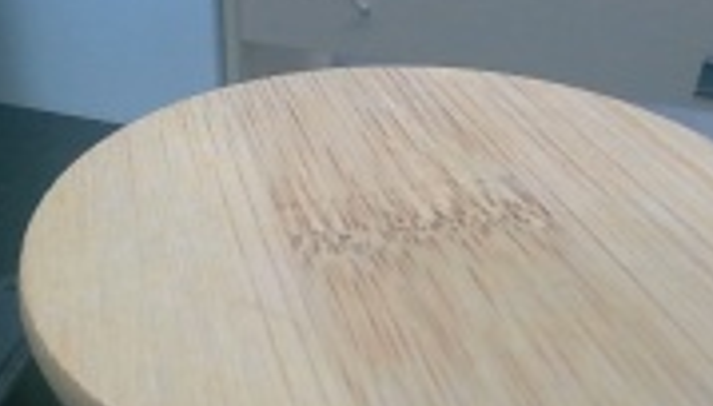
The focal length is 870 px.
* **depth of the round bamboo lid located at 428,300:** 7.0 cm.
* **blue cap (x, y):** Can't see any blue cap.
